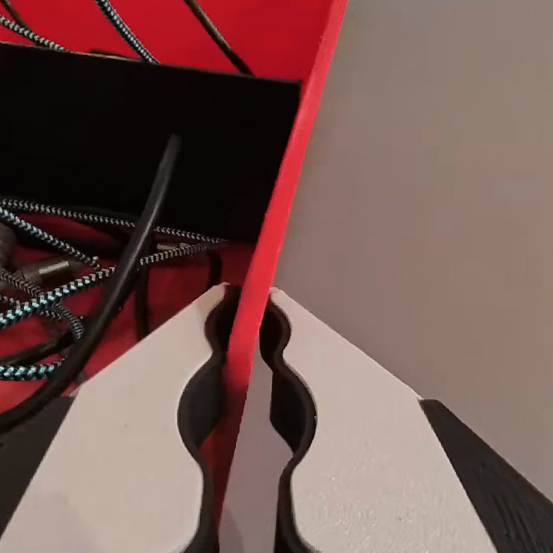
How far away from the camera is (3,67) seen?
0.717ft

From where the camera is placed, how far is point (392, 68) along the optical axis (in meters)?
0.407

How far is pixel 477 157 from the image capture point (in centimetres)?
33.8

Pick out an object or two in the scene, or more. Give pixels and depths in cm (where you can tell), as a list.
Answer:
- black divider (79,127): 23.3 cm
- red bin (313,120)

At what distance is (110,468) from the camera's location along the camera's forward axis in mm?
79

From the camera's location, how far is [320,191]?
307 millimetres

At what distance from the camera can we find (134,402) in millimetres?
93
